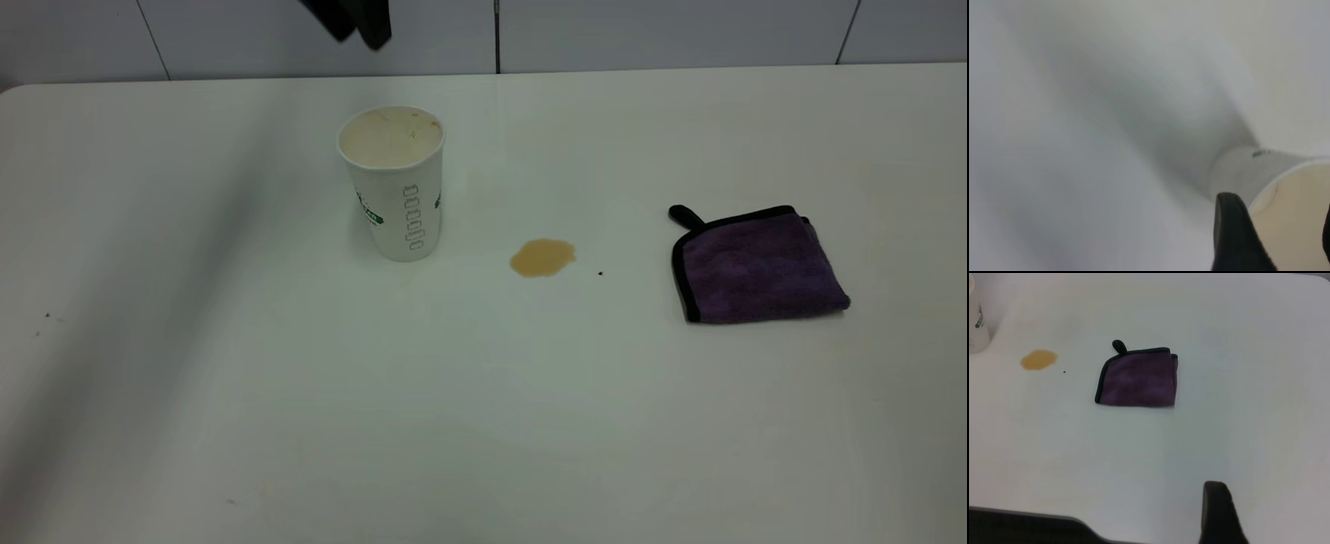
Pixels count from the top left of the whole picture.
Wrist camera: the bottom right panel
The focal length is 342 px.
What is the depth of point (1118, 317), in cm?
67.0
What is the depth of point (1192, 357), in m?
0.618
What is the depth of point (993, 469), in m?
0.499
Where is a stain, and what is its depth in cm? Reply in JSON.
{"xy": [1038, 359], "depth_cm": 61.0}
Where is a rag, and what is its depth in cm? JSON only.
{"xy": [1137, 378], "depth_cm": 57.5}
